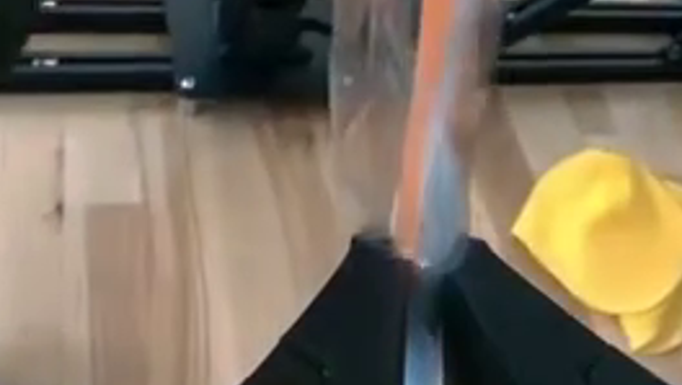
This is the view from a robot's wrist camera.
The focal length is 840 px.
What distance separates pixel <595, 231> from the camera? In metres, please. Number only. 0.529
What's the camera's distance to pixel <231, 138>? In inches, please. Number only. 21.7
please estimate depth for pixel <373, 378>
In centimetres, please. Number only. 7.0
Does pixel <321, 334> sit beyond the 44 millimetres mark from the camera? Yes
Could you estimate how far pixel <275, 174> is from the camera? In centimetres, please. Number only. 54.0
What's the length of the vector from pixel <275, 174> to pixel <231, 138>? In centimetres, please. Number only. 4.0
